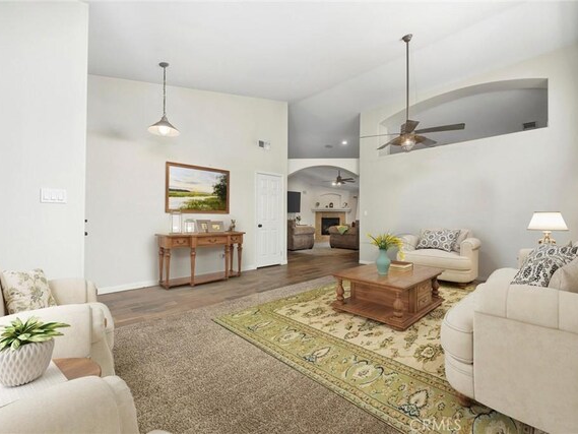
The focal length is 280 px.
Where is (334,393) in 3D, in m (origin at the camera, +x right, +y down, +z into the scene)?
(0.28, 1.08, 1.73)

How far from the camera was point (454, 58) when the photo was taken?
13.7ft

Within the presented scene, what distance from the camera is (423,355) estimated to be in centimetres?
218

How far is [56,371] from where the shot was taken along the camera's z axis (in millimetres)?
1006

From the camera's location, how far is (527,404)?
1361 millimetres

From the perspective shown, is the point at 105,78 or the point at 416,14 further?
the point at 105,78

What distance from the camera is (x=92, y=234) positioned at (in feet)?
12.4

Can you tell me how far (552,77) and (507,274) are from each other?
13.0 feet

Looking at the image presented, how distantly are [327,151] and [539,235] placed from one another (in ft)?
20.8

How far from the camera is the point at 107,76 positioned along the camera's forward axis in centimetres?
392

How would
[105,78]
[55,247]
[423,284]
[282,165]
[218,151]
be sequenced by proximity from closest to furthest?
1. [55,247]
2. [423,284]
3. [105,78]
4. [218,151]
5. [282,165]

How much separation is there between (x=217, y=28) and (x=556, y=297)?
3.75 m

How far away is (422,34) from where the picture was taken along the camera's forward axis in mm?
3521

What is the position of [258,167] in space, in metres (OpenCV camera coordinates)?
(-0.63, -1.01, 5.69)

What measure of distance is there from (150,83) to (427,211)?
17.3ft

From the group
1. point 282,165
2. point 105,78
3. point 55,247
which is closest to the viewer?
point 55,247

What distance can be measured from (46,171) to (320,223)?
10407 millimetres

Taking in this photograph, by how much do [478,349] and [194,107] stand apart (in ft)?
16.1

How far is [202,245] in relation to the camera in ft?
14.5

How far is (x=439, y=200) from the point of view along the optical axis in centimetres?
526

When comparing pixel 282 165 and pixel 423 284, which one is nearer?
pixel 423 284

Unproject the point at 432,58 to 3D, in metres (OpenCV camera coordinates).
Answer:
(2.07, -2.30, 4.16)

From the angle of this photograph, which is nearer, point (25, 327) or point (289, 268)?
point (25, 327)
